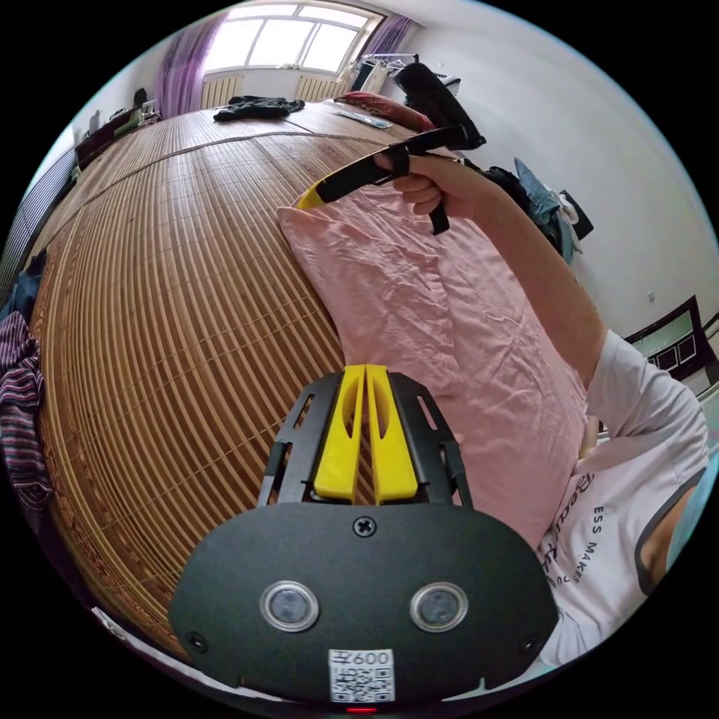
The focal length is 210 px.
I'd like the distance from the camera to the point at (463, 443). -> approx. 25.3 cm
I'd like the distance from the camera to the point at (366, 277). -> approx. 26.2 cm
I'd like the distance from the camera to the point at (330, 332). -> approx. 23.9 cm
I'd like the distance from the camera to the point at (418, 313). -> approx. 28.2 cm
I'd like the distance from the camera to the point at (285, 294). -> approx. 23.0 cm
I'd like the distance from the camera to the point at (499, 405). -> approx. 30.2 cm
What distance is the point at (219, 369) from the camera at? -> approx. 18.0 cm
